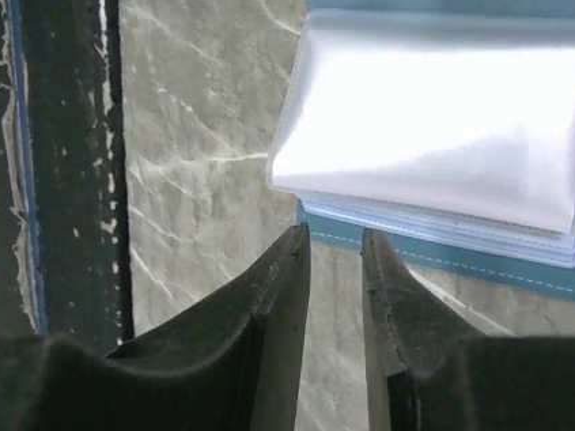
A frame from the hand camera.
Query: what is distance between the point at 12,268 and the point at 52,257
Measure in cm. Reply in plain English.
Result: The point at 12,268 and the point at 52,257 sit about 3.3 cm from each other.
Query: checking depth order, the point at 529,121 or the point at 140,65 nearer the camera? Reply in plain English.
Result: Between the point at 529,121 and the point at 140,65, the lens is nearest to the point at 529,121.
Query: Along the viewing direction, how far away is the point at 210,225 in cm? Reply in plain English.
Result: The scene depth at the point at 210,225 is 25.8 cm.
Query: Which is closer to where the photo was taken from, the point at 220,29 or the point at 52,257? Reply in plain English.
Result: Depth-wise, of the point at 220,29 and the point at 52,257, the nearer is the point at 220,29.
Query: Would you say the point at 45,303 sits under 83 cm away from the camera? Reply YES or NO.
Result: YES
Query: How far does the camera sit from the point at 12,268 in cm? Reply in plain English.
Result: The estimated depth of the point at 12,268 from the camera is 34.4 cm.
